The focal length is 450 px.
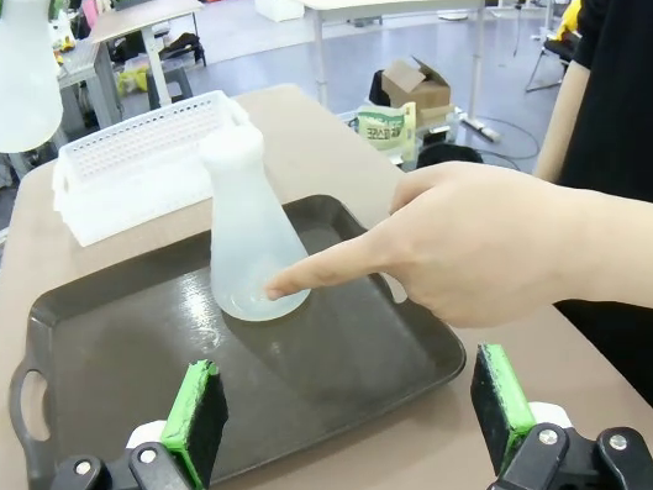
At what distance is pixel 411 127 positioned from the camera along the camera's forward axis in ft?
6.55

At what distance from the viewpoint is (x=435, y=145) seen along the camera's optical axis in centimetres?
218.4

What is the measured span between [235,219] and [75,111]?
264.8 centimetres

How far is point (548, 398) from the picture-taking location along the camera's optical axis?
13.20 inches

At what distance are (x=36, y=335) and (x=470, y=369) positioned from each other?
1.471 feet

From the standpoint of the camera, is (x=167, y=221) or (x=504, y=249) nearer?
(x=504, y=249)

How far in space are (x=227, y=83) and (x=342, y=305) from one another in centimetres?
339.0

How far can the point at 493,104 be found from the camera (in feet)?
9.20

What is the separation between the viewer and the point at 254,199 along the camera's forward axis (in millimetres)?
364

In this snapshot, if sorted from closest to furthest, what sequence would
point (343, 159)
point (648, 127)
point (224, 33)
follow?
1. point (648, 127)
2. point (343, 159)
3. point (224, 33)

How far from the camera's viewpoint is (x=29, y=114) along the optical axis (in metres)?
0.33

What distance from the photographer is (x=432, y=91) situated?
2103 mm

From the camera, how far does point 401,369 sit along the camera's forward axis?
374 millimetres

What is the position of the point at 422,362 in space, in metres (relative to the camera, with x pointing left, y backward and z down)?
(-0.084, -0.377, 0.103)

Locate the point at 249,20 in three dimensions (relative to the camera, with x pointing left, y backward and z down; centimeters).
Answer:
(97.1, -509.6, -281.9)

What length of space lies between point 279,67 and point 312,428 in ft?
12.05

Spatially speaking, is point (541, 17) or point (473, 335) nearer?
point (473, 335)

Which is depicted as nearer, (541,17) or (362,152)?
(362,152)

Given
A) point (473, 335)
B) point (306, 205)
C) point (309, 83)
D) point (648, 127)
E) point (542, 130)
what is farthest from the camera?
point (309, 83)

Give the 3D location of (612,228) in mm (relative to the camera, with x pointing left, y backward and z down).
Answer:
(-139, -187, -9)

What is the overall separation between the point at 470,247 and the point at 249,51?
4.35 m

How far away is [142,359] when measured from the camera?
40.1cm

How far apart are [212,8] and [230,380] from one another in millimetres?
7067
